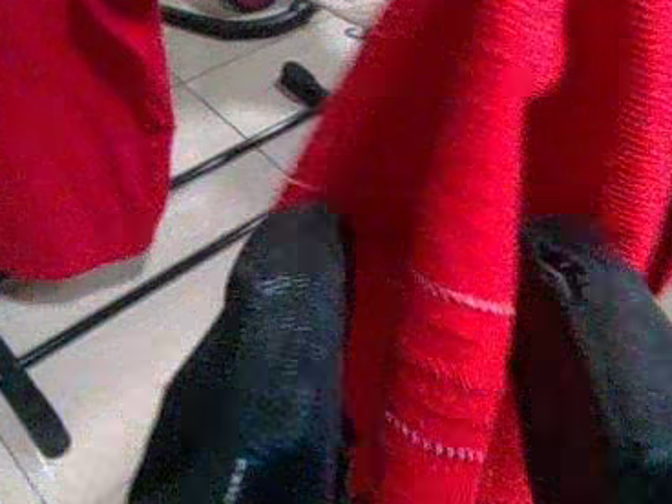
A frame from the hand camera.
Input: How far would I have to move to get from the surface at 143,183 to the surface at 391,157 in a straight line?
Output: About 0.771 meters, straight-line.
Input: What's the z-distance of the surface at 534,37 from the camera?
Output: Roughly 0.071 meters.
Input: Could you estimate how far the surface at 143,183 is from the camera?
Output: The camera is 0.826 meters from the surface at 143,183.
